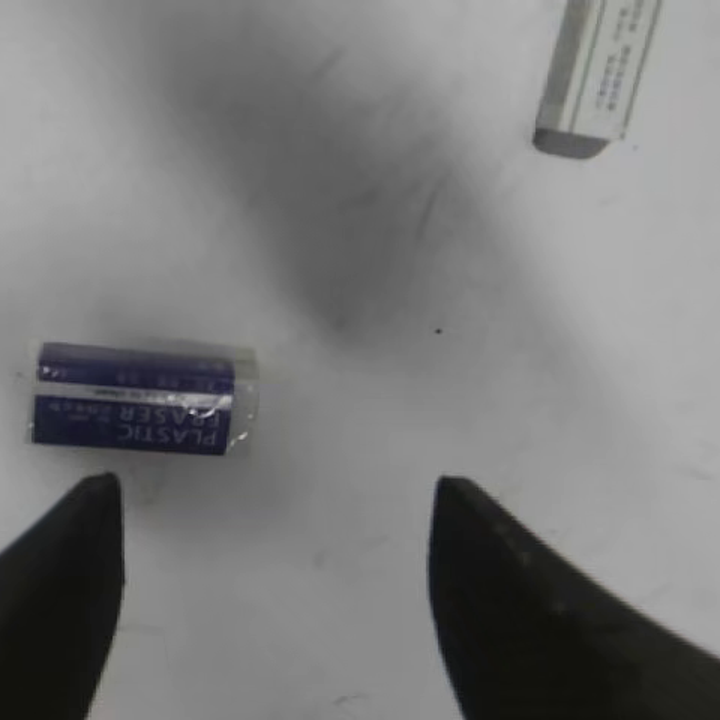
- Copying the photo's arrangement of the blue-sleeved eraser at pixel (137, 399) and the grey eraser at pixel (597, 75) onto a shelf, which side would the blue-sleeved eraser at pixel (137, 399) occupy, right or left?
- Left.
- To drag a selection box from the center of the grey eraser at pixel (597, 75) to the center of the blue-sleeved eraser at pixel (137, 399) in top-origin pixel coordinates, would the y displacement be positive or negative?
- Positive.
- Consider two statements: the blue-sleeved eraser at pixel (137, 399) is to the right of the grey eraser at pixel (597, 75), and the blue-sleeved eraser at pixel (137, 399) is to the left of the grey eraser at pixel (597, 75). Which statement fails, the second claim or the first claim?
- The first claim.
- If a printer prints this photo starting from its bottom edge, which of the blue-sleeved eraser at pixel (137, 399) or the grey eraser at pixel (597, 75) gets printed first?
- The blue-sleeved eraser.
